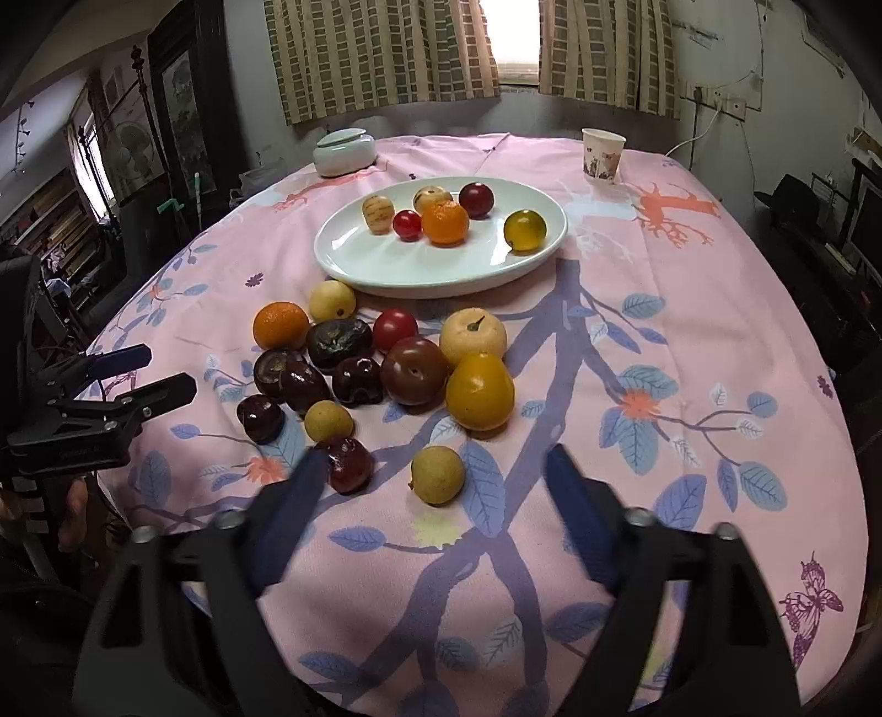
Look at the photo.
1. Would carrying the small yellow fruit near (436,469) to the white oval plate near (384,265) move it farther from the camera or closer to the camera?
farther
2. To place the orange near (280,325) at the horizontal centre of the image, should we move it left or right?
right
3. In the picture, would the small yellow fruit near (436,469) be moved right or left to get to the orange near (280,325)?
left
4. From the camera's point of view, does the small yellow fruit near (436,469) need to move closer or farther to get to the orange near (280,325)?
farther
